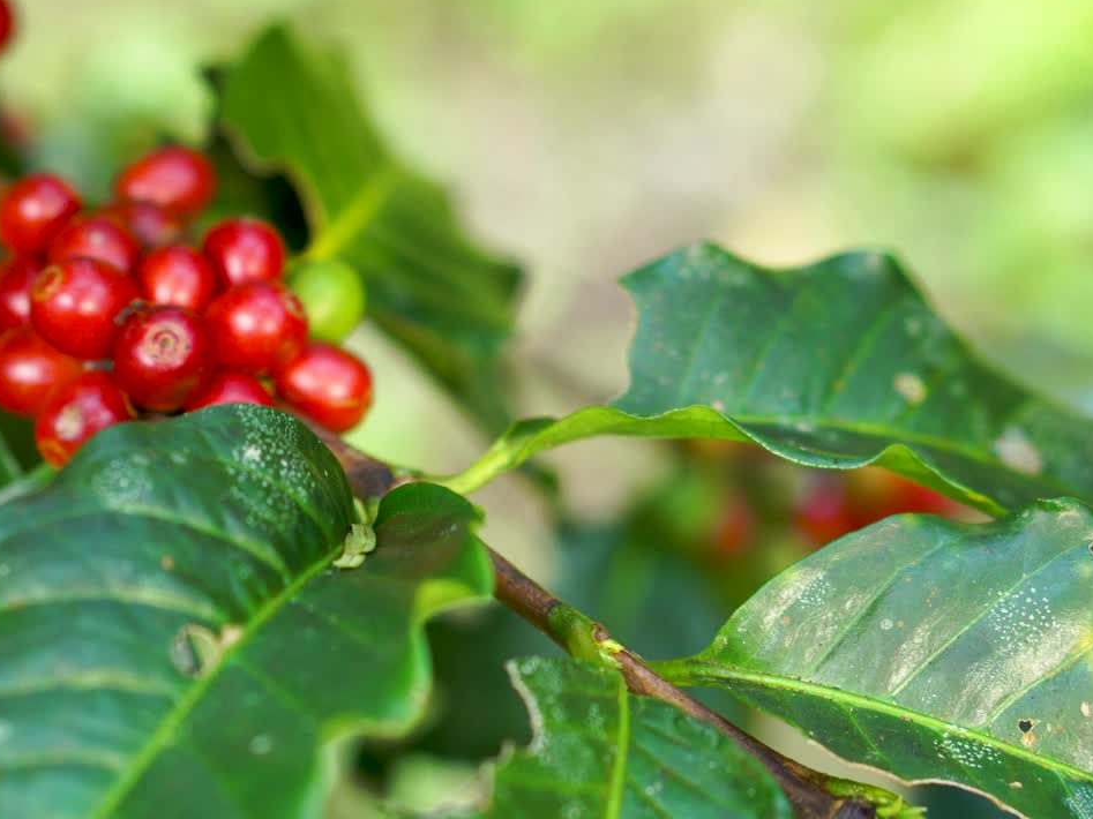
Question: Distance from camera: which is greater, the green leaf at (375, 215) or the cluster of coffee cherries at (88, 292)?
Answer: green leaf

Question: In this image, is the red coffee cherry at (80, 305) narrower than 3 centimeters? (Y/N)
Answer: Y.

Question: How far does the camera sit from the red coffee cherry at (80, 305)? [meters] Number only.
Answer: 0.213

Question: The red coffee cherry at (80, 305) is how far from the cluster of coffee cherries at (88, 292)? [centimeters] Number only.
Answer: 0.2

